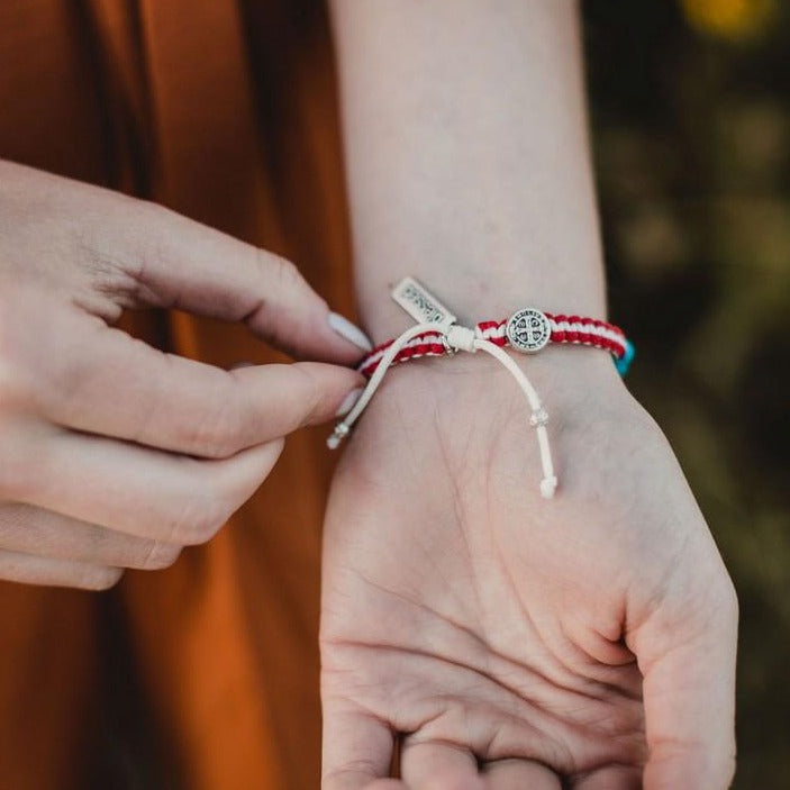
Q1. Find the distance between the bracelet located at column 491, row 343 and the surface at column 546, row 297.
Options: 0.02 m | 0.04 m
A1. 0.02 m

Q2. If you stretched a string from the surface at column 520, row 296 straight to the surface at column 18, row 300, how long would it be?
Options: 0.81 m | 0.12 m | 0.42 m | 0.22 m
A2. 0.12 m

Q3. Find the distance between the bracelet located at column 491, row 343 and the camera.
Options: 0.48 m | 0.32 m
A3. 0.32 m

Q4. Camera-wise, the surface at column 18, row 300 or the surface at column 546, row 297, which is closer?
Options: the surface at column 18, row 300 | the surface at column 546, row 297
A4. the surface at column 18, row 300

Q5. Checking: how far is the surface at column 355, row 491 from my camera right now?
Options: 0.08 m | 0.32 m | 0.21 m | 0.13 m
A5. 0.32 m

